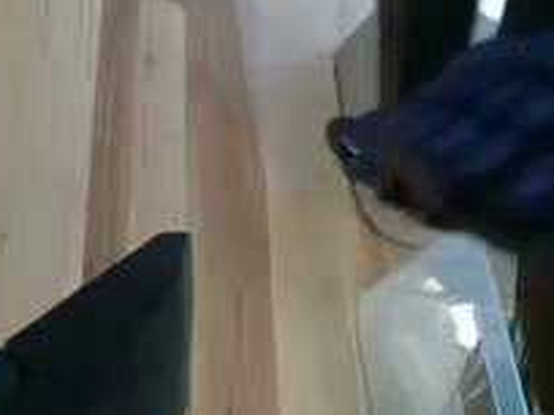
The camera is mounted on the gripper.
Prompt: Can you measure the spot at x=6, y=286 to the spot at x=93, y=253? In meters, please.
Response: 0.038 meters

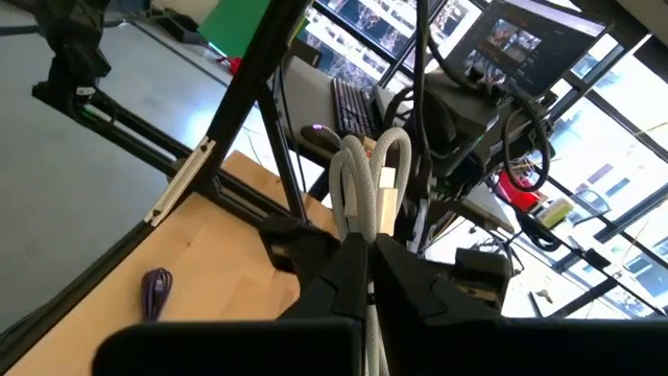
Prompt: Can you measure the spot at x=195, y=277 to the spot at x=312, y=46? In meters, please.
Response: 3.301 meters

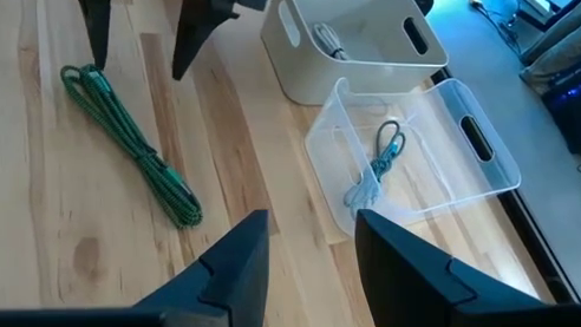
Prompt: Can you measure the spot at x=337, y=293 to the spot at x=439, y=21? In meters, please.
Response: 2.654 meters

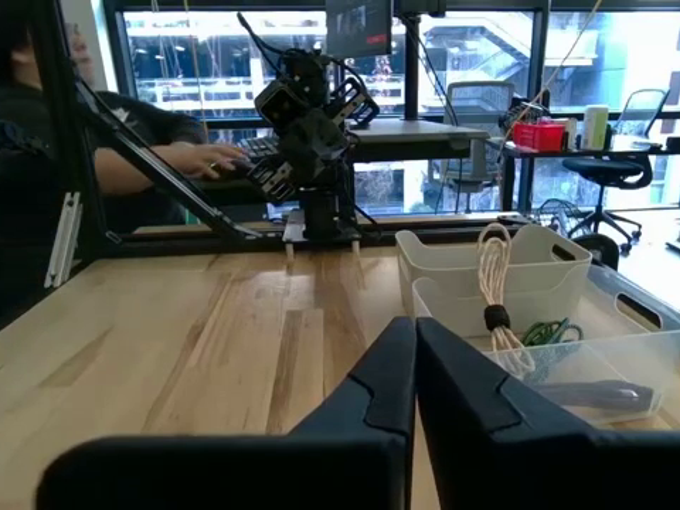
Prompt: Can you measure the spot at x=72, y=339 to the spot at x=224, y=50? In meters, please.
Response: 3.403 meters

